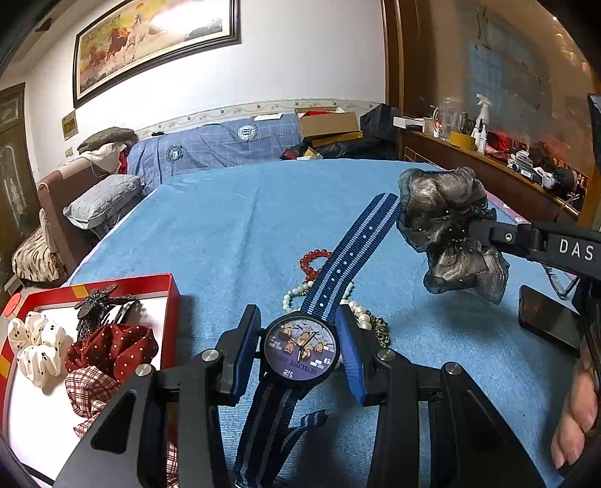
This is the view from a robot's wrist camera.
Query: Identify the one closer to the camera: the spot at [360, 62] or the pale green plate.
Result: not in frame
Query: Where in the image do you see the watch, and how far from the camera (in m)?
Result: [301, 351], 0.096m
